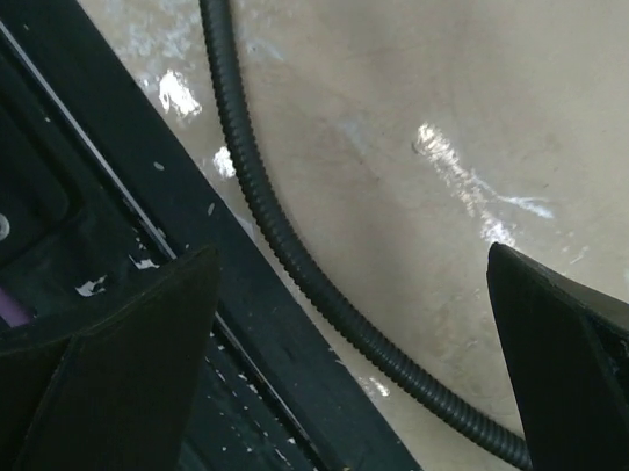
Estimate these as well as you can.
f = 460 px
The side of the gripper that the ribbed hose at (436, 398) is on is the right.
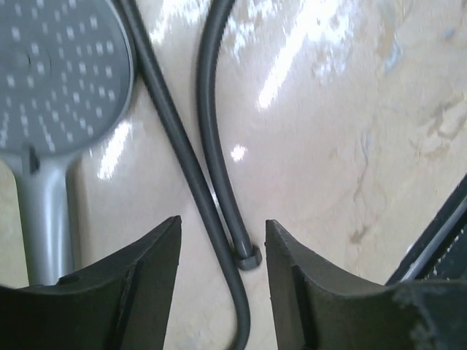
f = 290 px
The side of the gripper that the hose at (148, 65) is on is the left.
